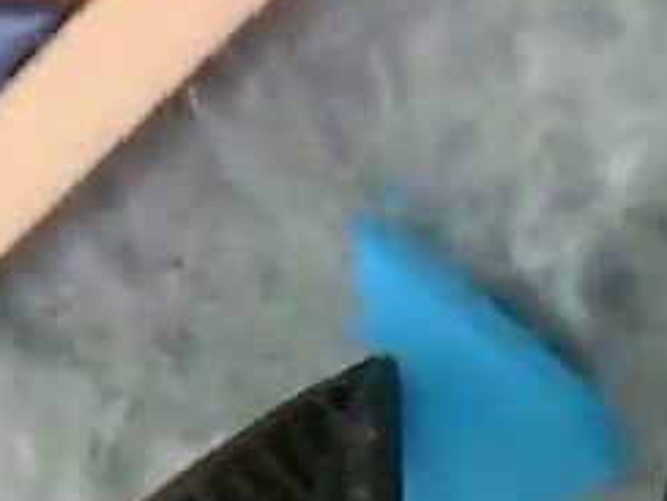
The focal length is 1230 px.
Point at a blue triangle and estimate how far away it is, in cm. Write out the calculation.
Pixel: (474, 444)
Endpoints: (402, 422), (600, 397)
Apparent span = √((600 − 402)² + (422 − 397)²) = 200 px
Actual span ≈ 2.0 cm
Distance = focal length × actual span ÷ apparent span = 1230 × 2.0 ÷ 200 = 12.3 cm
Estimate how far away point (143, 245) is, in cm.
12.2
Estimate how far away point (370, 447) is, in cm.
11.0
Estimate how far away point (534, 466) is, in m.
0.12
